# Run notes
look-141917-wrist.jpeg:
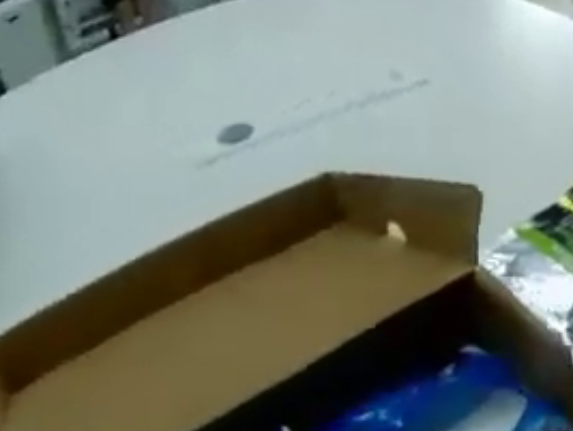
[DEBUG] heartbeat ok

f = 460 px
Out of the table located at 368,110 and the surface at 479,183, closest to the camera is the surface at 479,183.
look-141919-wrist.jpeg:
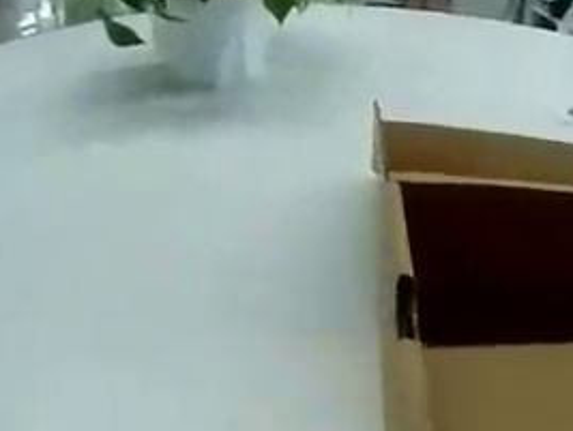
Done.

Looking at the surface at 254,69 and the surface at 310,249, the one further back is the surface at 254,69.
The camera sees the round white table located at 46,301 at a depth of 28.3 cm.
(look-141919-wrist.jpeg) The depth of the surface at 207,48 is 52.5 cm.
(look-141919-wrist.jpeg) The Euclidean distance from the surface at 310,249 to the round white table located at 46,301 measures 19.3 cm.
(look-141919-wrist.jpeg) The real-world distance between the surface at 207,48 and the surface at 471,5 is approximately 275.4 cm.
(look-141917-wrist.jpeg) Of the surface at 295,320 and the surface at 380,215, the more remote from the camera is the surface at 380,215.
